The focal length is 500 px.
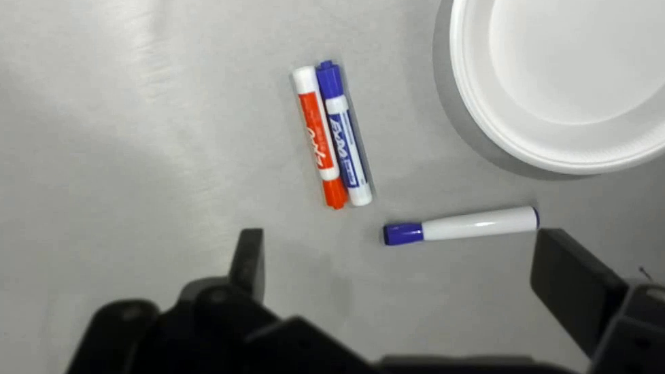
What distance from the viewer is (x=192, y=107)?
39.9 cm

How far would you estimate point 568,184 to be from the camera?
43.9 centimetres

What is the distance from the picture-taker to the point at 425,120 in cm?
41.2

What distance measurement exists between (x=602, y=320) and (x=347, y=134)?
11.09 inches

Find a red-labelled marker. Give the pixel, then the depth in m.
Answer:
(315, 129), 0.393 m

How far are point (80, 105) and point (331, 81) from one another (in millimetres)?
205

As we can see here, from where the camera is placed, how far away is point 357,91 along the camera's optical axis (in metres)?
0.40

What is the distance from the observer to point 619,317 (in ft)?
0.34

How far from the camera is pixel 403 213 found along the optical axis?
1.446ft

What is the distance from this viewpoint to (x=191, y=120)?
402 mm

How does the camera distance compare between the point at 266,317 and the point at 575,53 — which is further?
the point at 575,53

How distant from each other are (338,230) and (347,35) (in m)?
0.17

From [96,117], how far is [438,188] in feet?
0.96

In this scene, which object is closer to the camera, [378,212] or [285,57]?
[285,57]

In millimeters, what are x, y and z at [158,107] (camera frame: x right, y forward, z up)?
(-141, 397, 65)

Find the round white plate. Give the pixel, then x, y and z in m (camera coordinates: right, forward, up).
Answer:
(593,31), at (0.198, 0.392, 0.118)

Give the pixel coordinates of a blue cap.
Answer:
(404, 234)

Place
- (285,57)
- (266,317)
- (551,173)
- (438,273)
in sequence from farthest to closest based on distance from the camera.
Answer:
(438,273) > (551,173) > (285,57) > (266,317)

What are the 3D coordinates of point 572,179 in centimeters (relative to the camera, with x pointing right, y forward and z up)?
(20.2, 43.8, 0.6)

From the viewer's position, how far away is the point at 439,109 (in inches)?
16.14

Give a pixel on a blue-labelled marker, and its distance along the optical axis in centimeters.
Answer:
(347, 146), 39.8 centimeters
